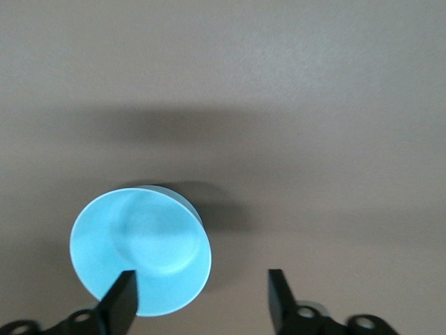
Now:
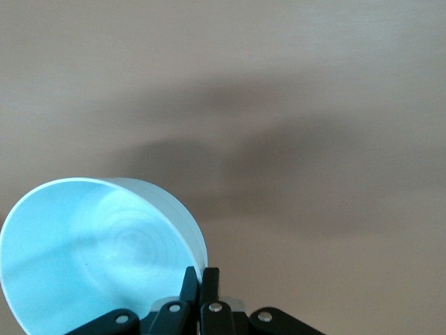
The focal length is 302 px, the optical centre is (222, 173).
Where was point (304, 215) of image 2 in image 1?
[73, 188]
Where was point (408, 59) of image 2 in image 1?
[168, 50]
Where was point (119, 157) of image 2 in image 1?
out of view
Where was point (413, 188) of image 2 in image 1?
[171, 175]
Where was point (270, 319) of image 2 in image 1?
on the gripper
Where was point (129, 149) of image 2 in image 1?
out of view
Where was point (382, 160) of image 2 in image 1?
[145, 143]
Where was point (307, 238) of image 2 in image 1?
[75, 213]
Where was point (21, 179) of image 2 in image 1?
out of view
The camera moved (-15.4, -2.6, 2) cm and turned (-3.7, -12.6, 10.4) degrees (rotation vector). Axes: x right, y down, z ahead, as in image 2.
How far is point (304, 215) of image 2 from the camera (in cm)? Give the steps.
In image 1: (73, 188)
Lens distortion: small
With the camera's turn undone = (73, 188) rotated by (3.7, 12.6, -10.4) degrees = (152, 187)
Disparity in x = 152 − 304 = -152 px
Pixels from centre = 152 − 222 = -70 px
Depth = (focal length × move right − pixels from centre × move ahead) ÷ disparity = (302 × (-15.4) − (-70) × 2) ÷ (-152) = (-4650.8 − (-140)) ÷ (-152) = -4510.8 ÷ (-152) = 29.7 cm
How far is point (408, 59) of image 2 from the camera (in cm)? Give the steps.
In image 1: (168, 50)
Lens distortion: small
With the camera's turn undone = (168, 50) rotated by (3.7, 12.6, -10.4) degrees = (211, 36)
Disparity in x = 211 − 408 = -197 px
Pixels from centre = 211 − 222 = -11 px
Depth = (focal length × move right − pixels from centre × move ahead) ÷ disparity = (302 × (-15.4) − (-11) × 2) ÷ (-197) = (-4650.8 − (-22)) ÷ (-197) = -4628.8 ÷ (-197) = 23.5 cm
